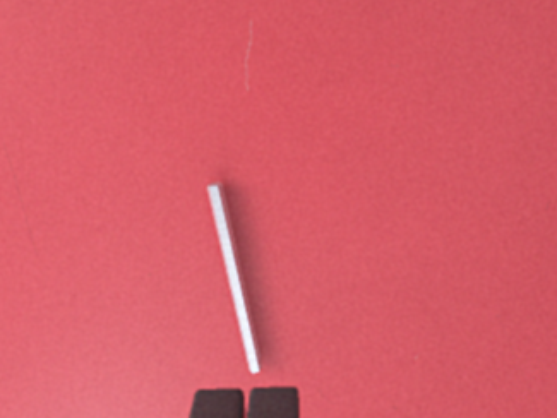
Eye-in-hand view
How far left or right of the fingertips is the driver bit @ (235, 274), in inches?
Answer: Left 0.4 in
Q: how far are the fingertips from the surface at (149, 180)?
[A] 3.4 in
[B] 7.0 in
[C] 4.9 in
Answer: A
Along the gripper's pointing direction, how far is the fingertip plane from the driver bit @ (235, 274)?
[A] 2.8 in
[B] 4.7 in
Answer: A
